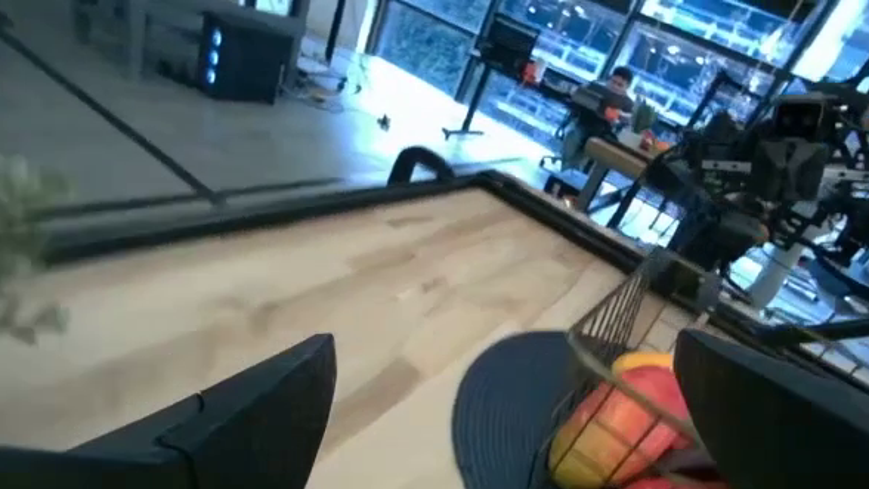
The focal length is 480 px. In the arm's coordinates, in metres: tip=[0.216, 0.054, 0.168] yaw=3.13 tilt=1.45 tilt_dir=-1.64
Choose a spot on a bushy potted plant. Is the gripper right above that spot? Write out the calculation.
Bushy potted plant: pixel (21, 189)
Going straight down, the gripper lands: below the picture
Offset right in the picture ~ -0.168 m
Offset up in the picture ~ 0.084 m
Picture right, in the arm's axes = (cos(yaw), sin(yaw)) = (cos(3.13), sin(3.13)) = (-1.000, 0.012)
Picture up, in the arm's axes = (-sin(yaw), cos(yaw)) = (-0.012, -1.000)
Move = offset right * picture right + offset up * picture up = -0.168 * (-1.000, 0.012) + 0.084 * (-0.012, -1.000) = (0.167, -0.086) m
Goal = tip + move = (0.216, 0.054) + (0.167, -0.086) = (0.383, -0.032) m
Distance to move = sqrt(0.167**2 + (-0.086)**2) = 0.188 m
Lined up (within 0.02 m)? 0.188 >= 0.02, so no
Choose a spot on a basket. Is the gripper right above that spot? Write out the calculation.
Basket: pixel (599, 460)
Going straight down, the gripper lands: below the picture
Offset right in the picture ~ 0.147 m
Offset up in the picture ~ 0.133 m
Picture right, in the arm's axes = (cos(yaw), sin(yaw)) = (cos(3.13), sin(3.13)) = (-1.000, 0.012)
Picture up, in the arm's axes = (-sin(yaw), cos(yaw)) = (-0.012, -1.000)
Move = offset right * picture right + offset up * picture up = 0.147 * (-1.000, 0.012) + 0.133 * (-0.012, -1.000) = (-0.149, -0.131) m
Goal = tip + move = (0.216, 0.054) + (-0.149, -0.131) = (0.067, -0.077) m
Distance to move = sqrt((-0.149)**2 + (-0.131)**2) = 0.198 m
Lined up (within 0.02 m)? 0.198 >= 0.02, so no
